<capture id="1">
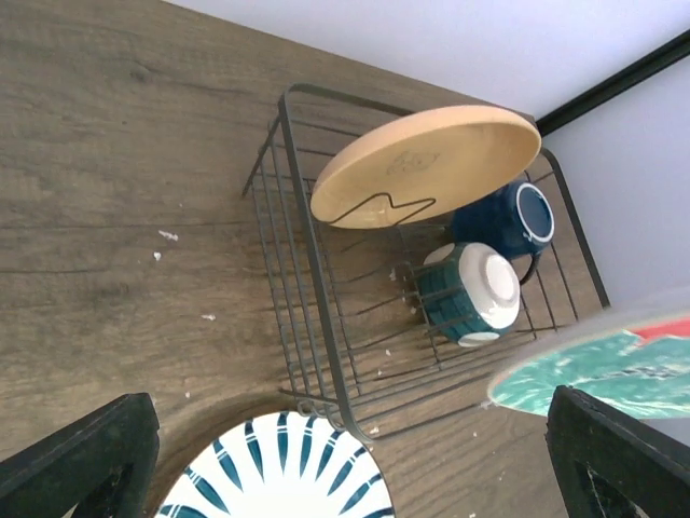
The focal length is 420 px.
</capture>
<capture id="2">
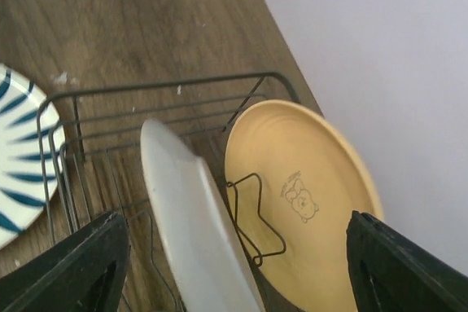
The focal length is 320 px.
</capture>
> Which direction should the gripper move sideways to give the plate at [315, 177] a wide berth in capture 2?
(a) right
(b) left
b
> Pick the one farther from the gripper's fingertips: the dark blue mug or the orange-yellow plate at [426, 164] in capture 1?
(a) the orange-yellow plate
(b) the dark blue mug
b
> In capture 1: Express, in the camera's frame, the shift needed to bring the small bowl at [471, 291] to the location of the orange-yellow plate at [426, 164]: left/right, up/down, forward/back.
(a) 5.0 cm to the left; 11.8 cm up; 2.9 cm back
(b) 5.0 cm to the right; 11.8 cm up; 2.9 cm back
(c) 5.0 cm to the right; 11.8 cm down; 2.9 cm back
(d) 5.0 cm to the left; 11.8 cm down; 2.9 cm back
a
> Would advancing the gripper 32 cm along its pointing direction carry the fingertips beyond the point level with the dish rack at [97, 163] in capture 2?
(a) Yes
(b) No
a
